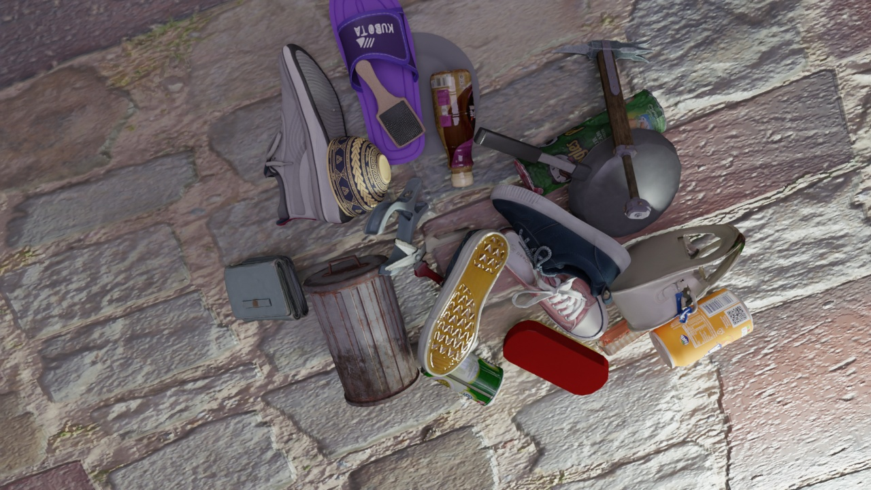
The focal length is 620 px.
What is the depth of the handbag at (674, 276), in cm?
90.8
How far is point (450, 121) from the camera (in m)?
0.881
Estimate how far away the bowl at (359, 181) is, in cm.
87.2
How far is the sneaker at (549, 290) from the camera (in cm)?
96.3
